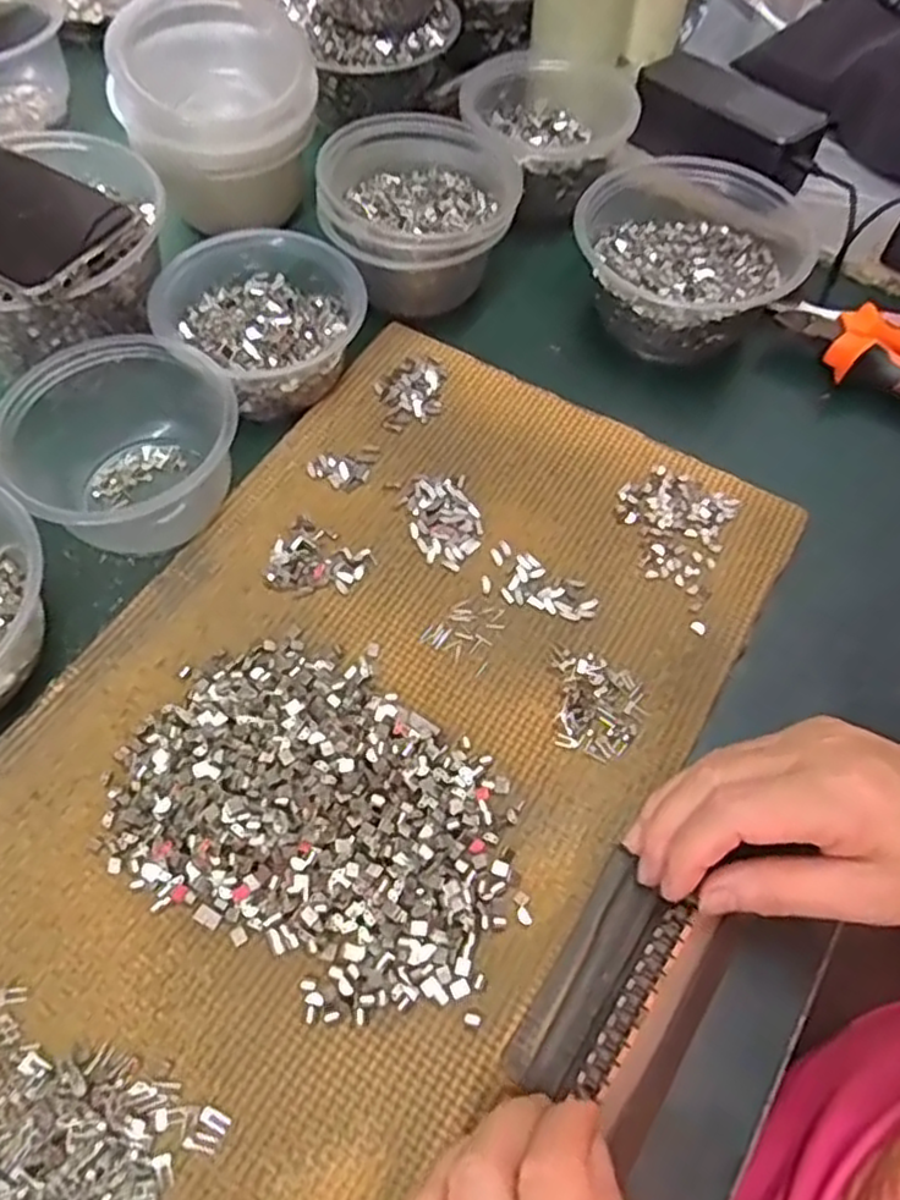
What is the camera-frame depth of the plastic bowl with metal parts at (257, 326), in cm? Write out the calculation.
Edge pixels: (179, 254), (328, 392)
True size across the line of sight ≈ 11.8 cm
Size in pixels = √((328 - 179)² + (392 - 254)²) = 203 px
Focal length ≈ 790 px
Depth = focal length × true size / size in pixels = 790 × 11.8 / 203 = 45.9 cm
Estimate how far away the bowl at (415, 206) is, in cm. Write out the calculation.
Edge pixels: (316, 191), (523, 191)
True size across the line of sight ≈ 12.8 cm
Size in pixels = 523 - 316 = 207 px
Depth = focal length × true size / size in pixels = 790 × 12.8 / 207 = 48.9 cm
